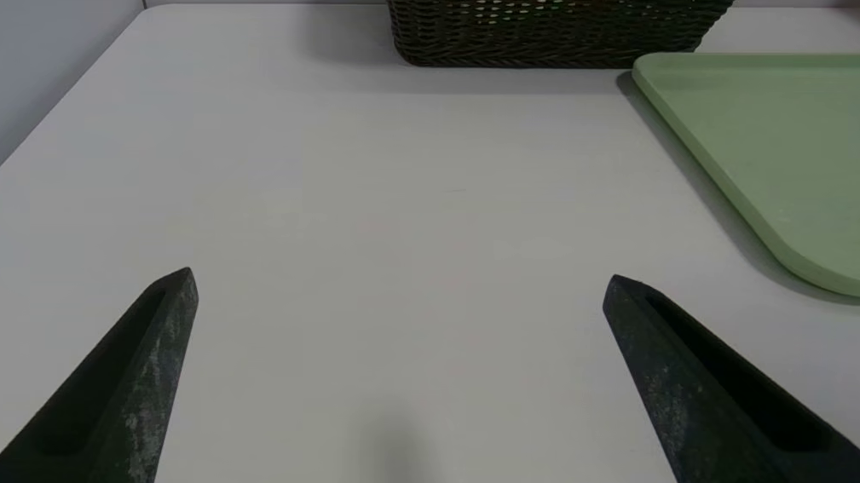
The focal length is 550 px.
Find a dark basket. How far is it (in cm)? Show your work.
Location: (544, 33)
Edges: (391, 31), (707, 31)
Size in the image = 707 - 391 = 316 px
Real size ~ 23.6 cm
Depth = focal length * real size / size in the image = 550 * 23.6 / 316 = 41.1 cm
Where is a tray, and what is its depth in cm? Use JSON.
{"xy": [792, 148], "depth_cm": 33.9}
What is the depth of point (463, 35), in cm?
40.9
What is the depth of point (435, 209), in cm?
29.8
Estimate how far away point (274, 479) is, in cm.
18.8
